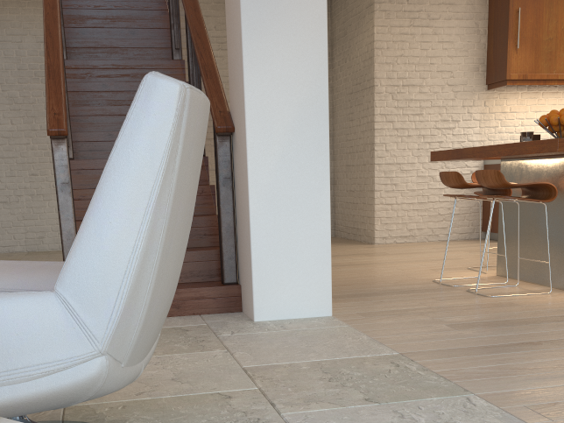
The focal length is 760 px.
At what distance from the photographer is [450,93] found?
29.5 ft

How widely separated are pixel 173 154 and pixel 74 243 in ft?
1.03

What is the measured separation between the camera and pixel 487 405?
2.45 meters

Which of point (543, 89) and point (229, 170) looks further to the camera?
point (543, 89)

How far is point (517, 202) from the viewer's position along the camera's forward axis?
5.11 meters

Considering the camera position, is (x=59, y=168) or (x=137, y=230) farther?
(x=59, y=168)

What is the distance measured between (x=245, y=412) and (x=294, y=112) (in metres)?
2.08

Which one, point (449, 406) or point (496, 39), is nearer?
point (449, 406)

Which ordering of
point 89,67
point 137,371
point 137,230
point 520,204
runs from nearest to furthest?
point 137,230, point 137,371, point 520,204, point 89,67

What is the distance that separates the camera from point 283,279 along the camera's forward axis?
165 inches

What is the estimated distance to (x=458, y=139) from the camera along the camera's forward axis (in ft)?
29.6

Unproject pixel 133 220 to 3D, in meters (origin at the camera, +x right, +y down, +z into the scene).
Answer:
(-0.34, 0.02, 1.80)

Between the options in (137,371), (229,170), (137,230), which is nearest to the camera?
(137,230)

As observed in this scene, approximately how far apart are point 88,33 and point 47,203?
336cm

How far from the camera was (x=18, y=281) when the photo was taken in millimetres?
2430

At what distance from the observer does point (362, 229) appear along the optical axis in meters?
9.26

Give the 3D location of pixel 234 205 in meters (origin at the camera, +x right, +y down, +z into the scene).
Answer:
(-0.28, -0.03, 4.52)

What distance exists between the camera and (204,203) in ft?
17.0

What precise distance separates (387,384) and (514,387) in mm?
452

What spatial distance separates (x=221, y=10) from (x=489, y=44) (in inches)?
126

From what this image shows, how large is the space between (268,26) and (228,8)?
1.34 feet

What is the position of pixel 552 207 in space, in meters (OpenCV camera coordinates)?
(1.76, -0.02, 5.08)

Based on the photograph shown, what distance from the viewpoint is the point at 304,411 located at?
8.04 ft
